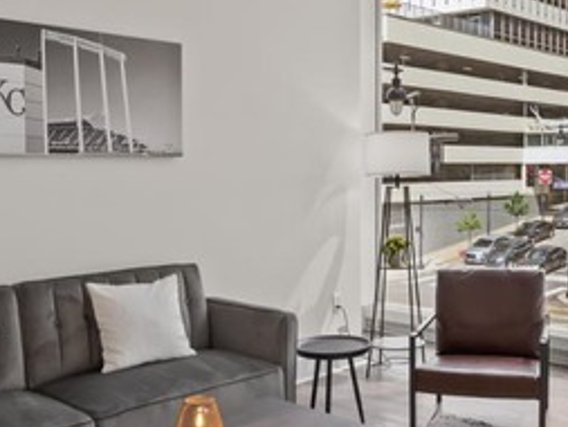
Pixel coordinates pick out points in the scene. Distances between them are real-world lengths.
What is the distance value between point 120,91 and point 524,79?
9.31 feet

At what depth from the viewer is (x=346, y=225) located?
543 cm

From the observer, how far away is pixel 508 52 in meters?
5.62

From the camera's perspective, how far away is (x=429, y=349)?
5.78 metres

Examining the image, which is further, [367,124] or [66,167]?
[367,124]

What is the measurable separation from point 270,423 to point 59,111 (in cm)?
189

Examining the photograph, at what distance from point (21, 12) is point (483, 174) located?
3.28 metres

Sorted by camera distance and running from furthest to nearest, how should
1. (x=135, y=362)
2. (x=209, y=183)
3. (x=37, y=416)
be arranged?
(x=209, y=183) > (x=135, y=362) > (x=37, y=416)

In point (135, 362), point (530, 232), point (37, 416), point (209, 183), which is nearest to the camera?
point (37, 416)

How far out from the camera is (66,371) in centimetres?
383

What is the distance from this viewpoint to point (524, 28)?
5.52m

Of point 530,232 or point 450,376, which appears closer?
point 450,376

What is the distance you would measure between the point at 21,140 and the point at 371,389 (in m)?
2.47

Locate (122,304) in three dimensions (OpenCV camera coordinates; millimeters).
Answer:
(-718, 409, 3938)

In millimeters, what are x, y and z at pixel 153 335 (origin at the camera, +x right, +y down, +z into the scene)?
(-581, 560, 3966)

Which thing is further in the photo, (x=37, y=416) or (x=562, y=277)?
(x=562, y=277)

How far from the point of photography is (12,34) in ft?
12.6

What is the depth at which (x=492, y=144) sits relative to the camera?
571 cm

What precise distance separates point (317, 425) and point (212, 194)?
200 centimetres

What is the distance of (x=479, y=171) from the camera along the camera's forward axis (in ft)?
18.9

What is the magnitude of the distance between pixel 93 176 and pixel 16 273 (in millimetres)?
573

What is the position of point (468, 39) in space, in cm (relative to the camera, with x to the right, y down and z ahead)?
(137, -129, 583)

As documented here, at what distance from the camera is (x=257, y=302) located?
16.2 feet
